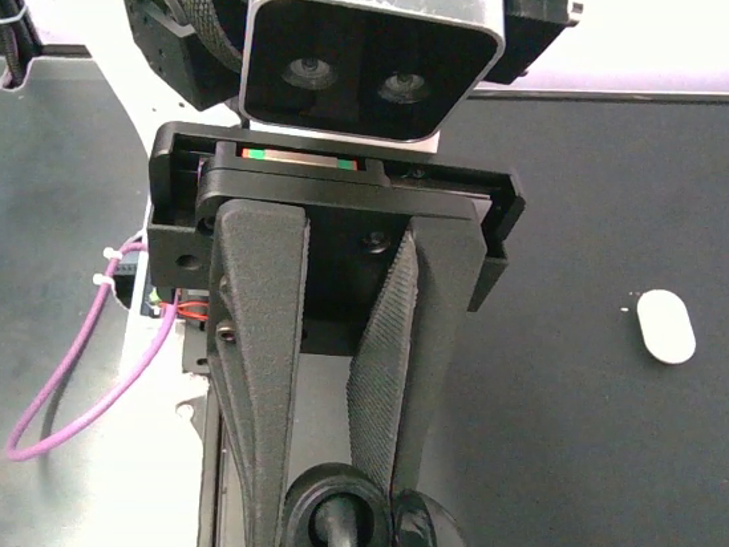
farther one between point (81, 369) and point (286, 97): point (81, 369)
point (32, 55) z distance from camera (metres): 0.62
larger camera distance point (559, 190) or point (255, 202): point (559, 190)
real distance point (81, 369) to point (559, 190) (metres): 0.48
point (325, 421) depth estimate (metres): 0.44
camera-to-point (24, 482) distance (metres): 0.40
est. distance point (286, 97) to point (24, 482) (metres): 0.41
